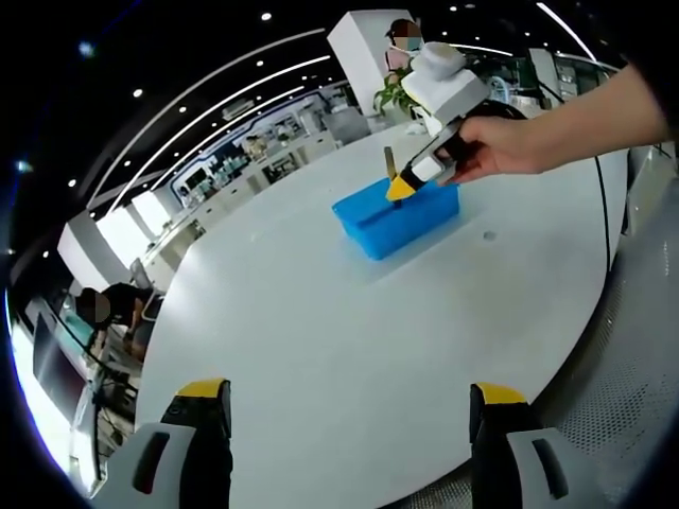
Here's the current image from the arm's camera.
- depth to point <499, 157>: 0.169 meters.
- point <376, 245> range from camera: 0.274 meters.
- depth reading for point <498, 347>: 0.157 meters.
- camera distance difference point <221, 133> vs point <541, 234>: 3.469 meters.
